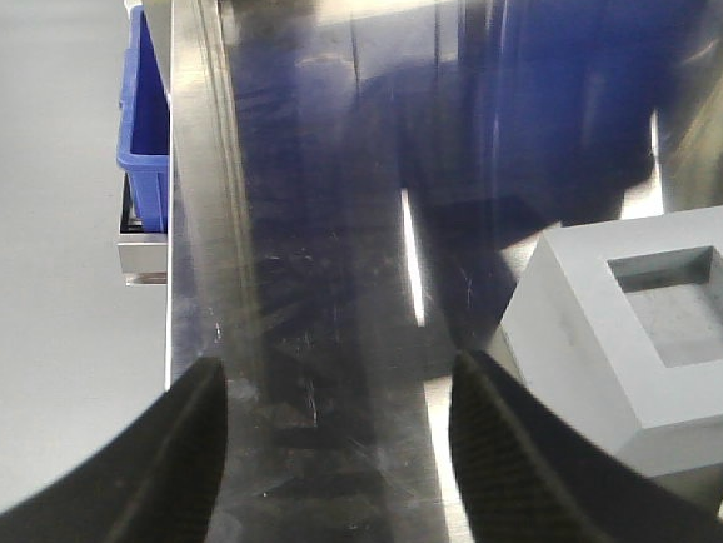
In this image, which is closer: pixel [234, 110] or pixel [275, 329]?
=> pixel [275, 329]
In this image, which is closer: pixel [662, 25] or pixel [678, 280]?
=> pixel [678, 280]
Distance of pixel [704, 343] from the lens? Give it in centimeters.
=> approx. 25.9 centimetres
